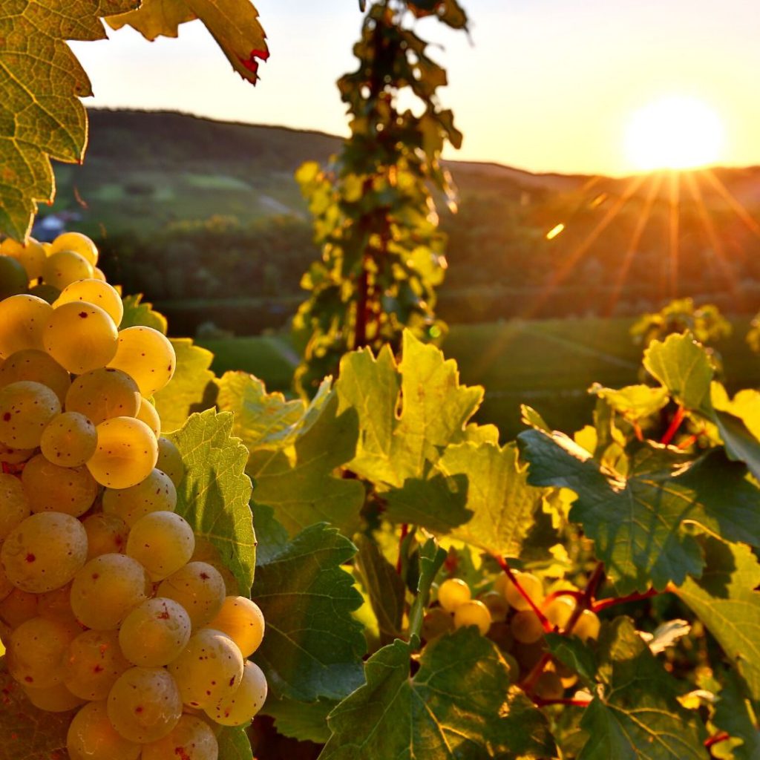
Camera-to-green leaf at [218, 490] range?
264 mm, roughly.
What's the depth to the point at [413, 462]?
369 mm from the camera.
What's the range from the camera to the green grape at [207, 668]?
Depth: 242 mm.
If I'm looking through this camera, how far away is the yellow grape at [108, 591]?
It's roughly 238 mm from the lens.
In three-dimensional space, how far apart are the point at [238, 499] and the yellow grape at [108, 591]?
Around 35 mm.
